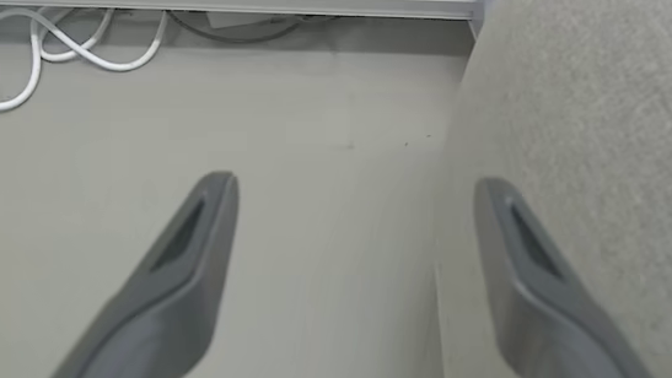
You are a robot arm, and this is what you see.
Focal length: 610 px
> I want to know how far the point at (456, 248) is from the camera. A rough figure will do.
0.28 m
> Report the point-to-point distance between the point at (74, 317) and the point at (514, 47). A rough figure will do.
0.36 m
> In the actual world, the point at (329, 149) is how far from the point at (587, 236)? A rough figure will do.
0.41 m
